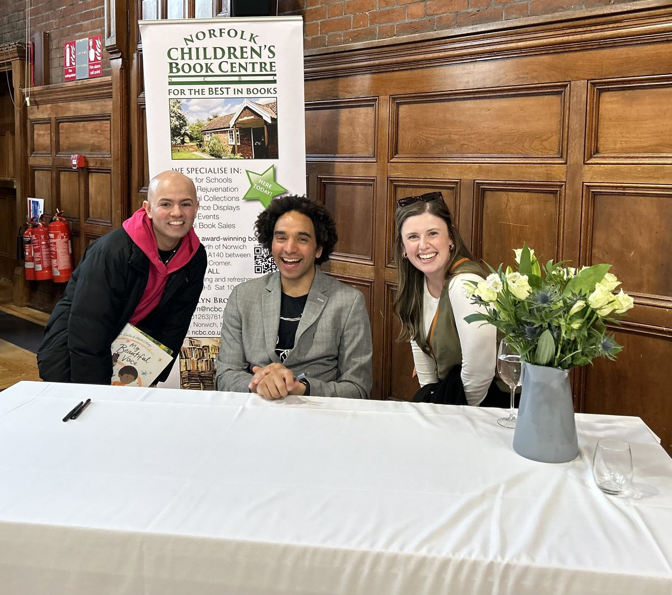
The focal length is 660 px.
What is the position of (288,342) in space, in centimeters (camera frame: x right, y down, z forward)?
(-16, 15, 222)

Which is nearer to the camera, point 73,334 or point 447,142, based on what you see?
point 73,334

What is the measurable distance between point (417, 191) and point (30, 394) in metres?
2.34

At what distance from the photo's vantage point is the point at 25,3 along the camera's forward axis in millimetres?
6285

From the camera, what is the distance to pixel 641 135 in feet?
9.09

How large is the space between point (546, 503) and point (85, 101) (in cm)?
541

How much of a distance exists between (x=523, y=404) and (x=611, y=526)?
0.35 m

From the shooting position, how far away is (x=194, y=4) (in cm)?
437

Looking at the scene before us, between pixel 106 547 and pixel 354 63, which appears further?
pixel 354 63

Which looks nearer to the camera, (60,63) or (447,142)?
(447,142)

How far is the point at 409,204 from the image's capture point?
7.98 feet

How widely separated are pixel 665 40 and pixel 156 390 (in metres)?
2.38

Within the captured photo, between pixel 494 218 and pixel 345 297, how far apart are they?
1.35 m

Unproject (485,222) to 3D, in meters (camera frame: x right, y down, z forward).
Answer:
(0.75, -0.37, 3.30)

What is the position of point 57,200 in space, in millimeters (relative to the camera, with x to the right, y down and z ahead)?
(-2546, -890, 6039)

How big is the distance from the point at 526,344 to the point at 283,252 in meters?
1.06

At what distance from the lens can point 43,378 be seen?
2.81 metres

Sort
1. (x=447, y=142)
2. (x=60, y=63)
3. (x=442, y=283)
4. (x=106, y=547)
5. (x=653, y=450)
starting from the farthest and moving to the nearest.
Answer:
(x=60, y=63) > (x=447, y=142) > (x=442, y=283) > (x=653, y=450) > (x=106, y=547)

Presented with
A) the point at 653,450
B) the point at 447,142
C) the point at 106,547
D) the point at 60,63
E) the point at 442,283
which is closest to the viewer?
the point at 106,547

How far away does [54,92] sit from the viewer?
5.90 metres

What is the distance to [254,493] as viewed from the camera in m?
1.22

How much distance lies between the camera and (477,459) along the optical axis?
138 centimetres

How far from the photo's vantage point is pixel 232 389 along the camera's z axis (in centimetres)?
205
